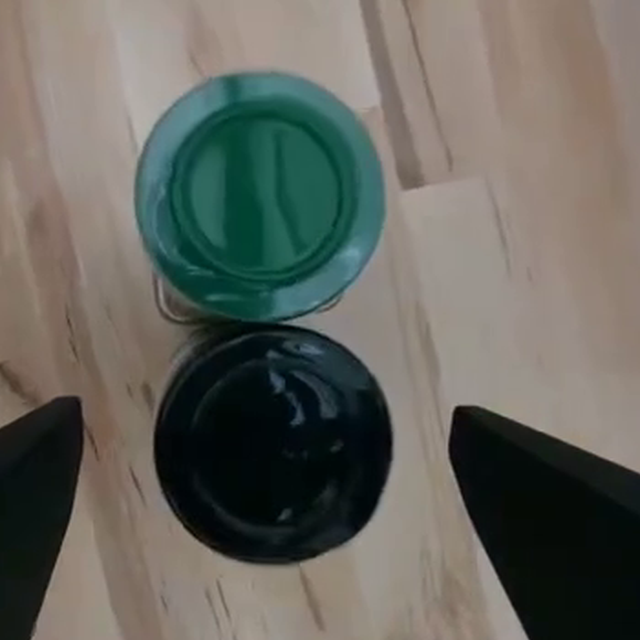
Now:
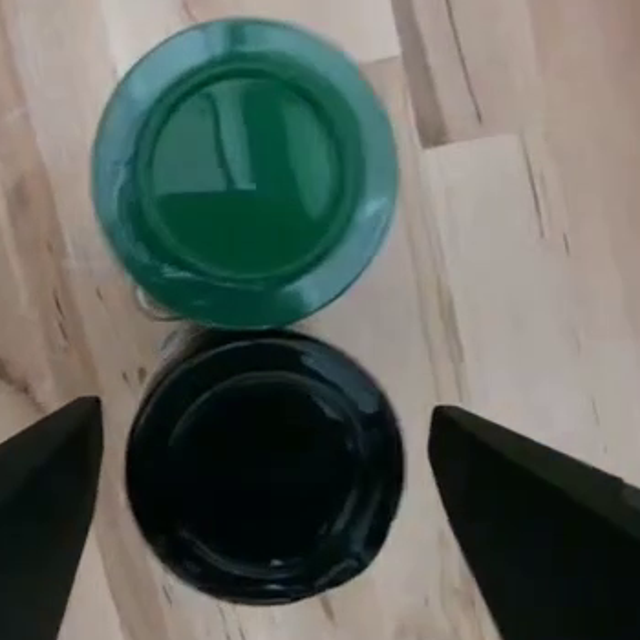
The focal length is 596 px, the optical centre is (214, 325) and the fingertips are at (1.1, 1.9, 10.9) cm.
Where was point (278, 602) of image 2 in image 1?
[279, 561]
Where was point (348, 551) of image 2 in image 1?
[340, 519]
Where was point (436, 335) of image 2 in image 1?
[414, 350]
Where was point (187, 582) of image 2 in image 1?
[203, 540]
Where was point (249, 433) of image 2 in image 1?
[260, 405]
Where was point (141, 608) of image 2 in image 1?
[140, 616]
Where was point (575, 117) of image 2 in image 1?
[533, 164]
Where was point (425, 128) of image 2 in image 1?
[403, 172]
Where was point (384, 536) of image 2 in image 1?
[371, 511]
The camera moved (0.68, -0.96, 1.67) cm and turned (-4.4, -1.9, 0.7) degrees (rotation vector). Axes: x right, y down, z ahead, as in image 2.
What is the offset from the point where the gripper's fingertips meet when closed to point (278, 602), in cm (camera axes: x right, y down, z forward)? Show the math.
Same point in image 1: (279, 561)
Lens distortion: small
Corrected for the turn = (279, 561) rotated by (4.4, 1.9, -0.7) degrees = (300, 509)
Parallax in y = 509 - 602 = -93 px
Pixels from centre = 509 - 325 = 184 px
Depth = (focal length * move down - pixels from centre * move ahead) / parallax = (596 * (-0.96) - 184 * 1.67) / (-93) = (-572.16 - 307.28) / (-93) = -879.44 / (-93) = 9.5 cm
Right of the camera = (x - centre x) * depth / focal length = (278 - 214) * 9.5 / 596 = 1.0 cm
Down from the camera = (y - centre y) * depth / focal length = (602 - 325) * 9.5 / 596 = 4.4 cm
From the fingertips = (right, down, depth) - fingertips = (1.0, 4.4, 9.5) - (1.1, 1.9, 10.9) = (-0.1, 2.5, -1.4) cm
If I closed now, would that point be between the fingertips? no
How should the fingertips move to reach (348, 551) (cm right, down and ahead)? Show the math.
Same point in image 1: (340, 519)
Lens distortion: small
Corrected for the turn = (340, 519) rotated by (4.4, 1.9, -0.7) degrees = (360, 469)
Parallax in y = 469 - 551 = -82 px
Pixels from centre = 469 - 325 = 144 px
Depth = (focal length * move down - pixels from centre * move ahead) / parallax = (596 * (-0.96) - 144 * 1.67) / (-82) = (-572.16 - 240.48) / (-82) = -812.64 / (-82) = 9.9 cm
Right of the camera = (x - centre x) * depth / focal length = (348 - 214) * 9.9 / 596 = 2.2 cm
Down from the camera = (y - centre y) * depth / focal length = (551 - 325) * 9.9 / 596 = 3.8 cm
From the fingertips = (right, down, depth) - fingertips = (2.2, 3.8, 9.9) - (1.1, 1.9, 10.9) = (1.1, 1.9, -1.0) cm
If I closed now, would that point be between the fingertips? maybe
